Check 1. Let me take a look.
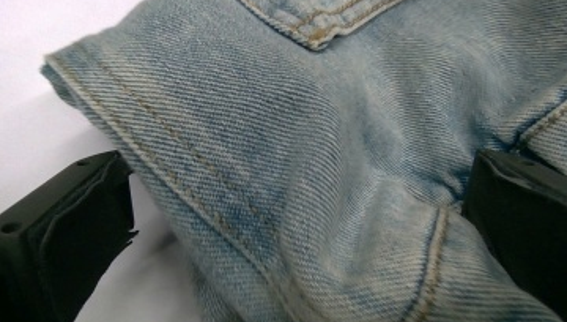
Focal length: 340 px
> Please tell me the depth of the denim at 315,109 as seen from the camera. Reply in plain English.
Close to 73 millimetres.
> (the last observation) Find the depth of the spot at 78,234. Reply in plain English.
That's 67 millimetres.
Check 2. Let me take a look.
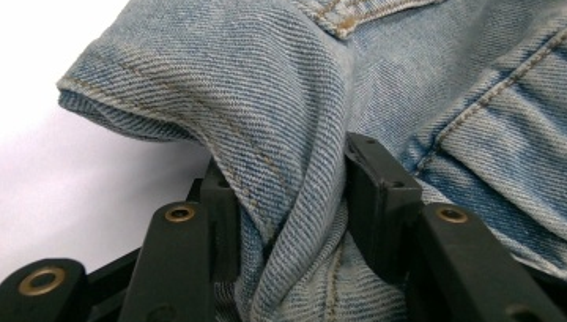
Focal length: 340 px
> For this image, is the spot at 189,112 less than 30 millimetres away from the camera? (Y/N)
N.
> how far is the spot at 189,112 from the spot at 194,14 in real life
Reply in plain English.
Around 25 millimetres, point to point.
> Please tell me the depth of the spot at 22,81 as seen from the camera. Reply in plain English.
Around 117 millimetres.
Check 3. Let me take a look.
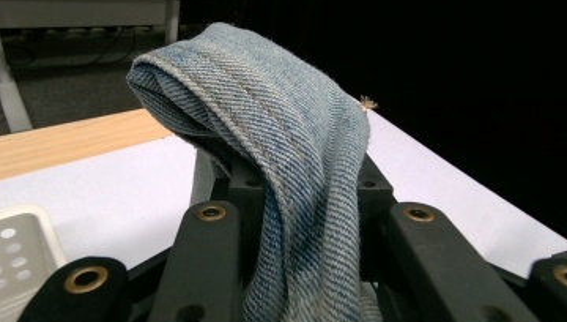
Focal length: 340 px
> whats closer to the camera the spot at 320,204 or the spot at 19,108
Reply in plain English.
It's the spot at 320,204.
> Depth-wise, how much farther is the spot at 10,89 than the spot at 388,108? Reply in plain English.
Estimated 227 millimetres.
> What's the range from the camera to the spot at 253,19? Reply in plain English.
Roughly 1470 millimetres from the viewpoint.
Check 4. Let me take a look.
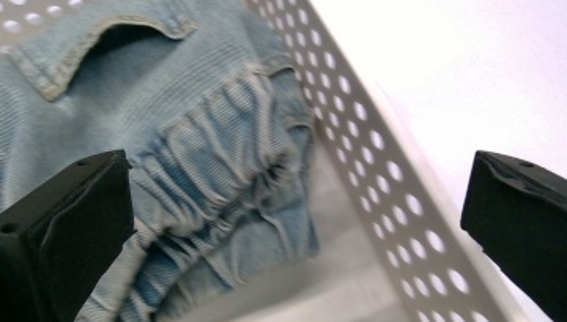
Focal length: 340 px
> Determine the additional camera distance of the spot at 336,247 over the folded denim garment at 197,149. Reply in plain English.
The spot at 336,247 is 40 millimetres farther back.
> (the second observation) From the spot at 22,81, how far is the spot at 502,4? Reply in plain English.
160 millimetres or so.
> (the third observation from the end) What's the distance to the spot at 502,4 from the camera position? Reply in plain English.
Somewhere near 105 millimetres.
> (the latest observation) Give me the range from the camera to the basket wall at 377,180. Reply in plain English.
Maybe 158 millimetres.
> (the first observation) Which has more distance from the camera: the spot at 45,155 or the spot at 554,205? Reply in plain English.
The spot at 45,155 is the more distant one.
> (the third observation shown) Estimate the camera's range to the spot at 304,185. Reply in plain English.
It's about 83 millimetres away.
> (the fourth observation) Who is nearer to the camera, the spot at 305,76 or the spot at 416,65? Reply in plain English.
Pretty sure it's the spot at 305,76.
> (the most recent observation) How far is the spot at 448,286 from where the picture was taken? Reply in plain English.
Maybe 131 millimetres.
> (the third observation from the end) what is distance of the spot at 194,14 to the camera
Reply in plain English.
Roughly 78 millimetres.
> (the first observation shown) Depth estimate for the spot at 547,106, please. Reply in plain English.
Roughly 86 millimetres from the viewpoint.
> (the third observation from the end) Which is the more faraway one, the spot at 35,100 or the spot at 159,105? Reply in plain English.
I'd go with the spot at 35,100.
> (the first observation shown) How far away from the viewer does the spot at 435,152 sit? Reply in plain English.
Around 92 millimetres.
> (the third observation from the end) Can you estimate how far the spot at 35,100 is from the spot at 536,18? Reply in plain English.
Somewhere around 161 millimetres.
